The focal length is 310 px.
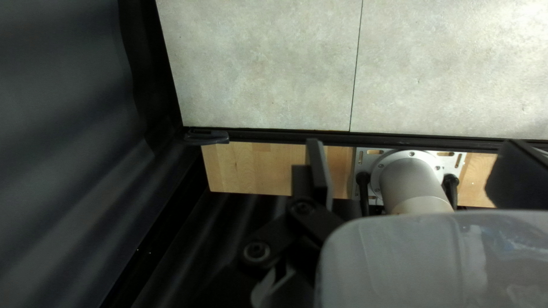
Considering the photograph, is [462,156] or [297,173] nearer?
[297,173]

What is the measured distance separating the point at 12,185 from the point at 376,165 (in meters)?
0.558

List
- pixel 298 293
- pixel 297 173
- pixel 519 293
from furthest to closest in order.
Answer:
1. pixel 298 293
2. pixel 297 173
3. pixel 519 293

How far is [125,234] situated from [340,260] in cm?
77.6

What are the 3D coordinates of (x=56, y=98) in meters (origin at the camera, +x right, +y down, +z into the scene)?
(-0.332, -0.087, 0.467)

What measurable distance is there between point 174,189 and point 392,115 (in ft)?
2.332

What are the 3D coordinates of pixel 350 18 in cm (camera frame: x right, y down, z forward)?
(10.8, -19.5, 43.5)

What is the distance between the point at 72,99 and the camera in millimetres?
498

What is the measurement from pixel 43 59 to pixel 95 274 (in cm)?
44.5

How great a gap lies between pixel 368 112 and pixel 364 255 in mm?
464

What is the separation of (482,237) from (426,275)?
20mm

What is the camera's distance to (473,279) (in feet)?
0.210

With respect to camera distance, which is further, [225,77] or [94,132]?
[94,132]

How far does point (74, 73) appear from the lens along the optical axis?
1.611 feet

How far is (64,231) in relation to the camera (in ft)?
1.763

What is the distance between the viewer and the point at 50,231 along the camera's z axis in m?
0.509

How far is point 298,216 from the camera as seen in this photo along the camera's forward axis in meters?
0.101

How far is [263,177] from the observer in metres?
0.614

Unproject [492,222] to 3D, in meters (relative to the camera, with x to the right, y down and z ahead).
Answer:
(0.055, 0.017, 0.077)

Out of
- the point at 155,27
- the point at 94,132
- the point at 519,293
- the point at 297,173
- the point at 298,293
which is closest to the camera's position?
the point at 519,293

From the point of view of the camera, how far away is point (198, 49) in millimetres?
489

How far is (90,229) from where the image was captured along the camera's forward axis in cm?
60.5

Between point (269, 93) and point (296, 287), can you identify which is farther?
point (296, 287)
